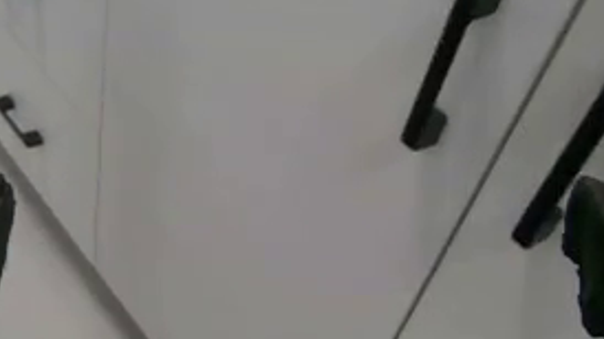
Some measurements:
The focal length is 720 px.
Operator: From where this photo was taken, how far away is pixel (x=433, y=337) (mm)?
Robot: Pixel (x=433, y=337) sits about 458 millimetres away.
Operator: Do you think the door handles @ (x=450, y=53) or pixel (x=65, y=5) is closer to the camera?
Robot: Looks like the door handles @ (x=450, y=53).
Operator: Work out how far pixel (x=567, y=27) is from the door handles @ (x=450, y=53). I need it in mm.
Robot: 51 millimetres or so.
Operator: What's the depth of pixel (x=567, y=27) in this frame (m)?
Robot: Close to 0.332 metres.
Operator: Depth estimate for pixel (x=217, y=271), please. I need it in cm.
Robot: Close to 66.9 centimetres.
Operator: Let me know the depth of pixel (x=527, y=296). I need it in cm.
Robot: About 38.8 centimetres from the camera.
